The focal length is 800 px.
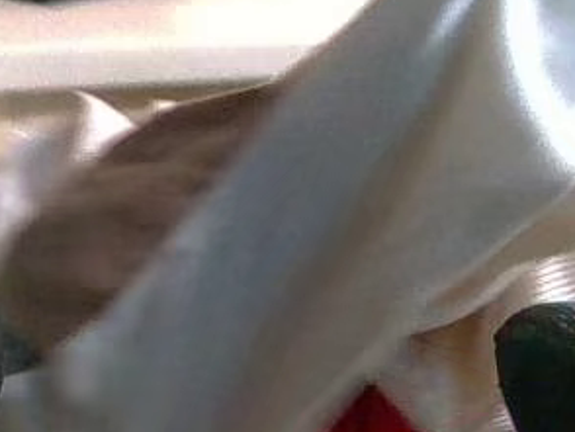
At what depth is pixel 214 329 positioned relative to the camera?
0.926 feet

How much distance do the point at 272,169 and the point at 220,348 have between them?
0.066 m

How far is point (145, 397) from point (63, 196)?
0.309 ft

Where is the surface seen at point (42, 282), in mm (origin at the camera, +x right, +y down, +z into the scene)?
(-95, 26, 298)

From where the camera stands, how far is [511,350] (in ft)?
0.334

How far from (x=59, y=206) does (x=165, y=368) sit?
3.31 inches

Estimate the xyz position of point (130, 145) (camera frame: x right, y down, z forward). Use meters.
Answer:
(-0.065, -0.029, 0.324)

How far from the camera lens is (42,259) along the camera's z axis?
30.2 centimetres

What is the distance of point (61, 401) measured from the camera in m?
0.281

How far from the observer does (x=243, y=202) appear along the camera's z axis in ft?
0.924

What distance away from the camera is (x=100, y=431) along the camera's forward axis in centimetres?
28.1

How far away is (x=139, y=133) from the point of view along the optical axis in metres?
0.324

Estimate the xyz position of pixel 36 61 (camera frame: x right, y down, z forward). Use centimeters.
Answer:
(-19.5, -12.0, 60.5)

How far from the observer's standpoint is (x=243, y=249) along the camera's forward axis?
0.283 metres

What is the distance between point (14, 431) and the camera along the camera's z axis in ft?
0.938

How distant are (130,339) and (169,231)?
42mm
